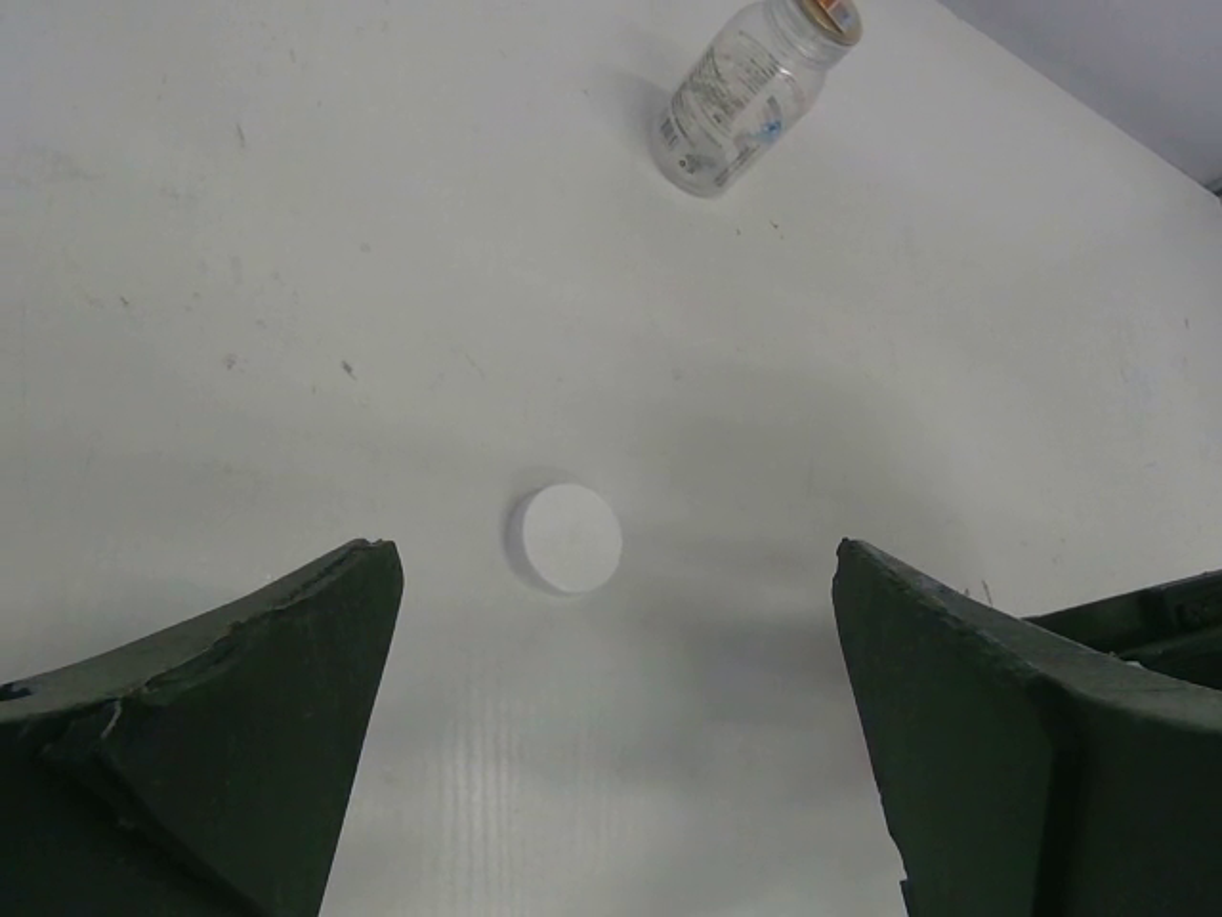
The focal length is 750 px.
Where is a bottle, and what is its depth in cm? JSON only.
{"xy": [760, 75], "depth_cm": 30.2}
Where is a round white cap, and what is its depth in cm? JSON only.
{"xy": [566, 539], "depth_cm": 25.7}
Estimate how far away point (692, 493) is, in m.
0.301
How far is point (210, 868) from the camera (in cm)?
8.3
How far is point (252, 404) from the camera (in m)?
0.228
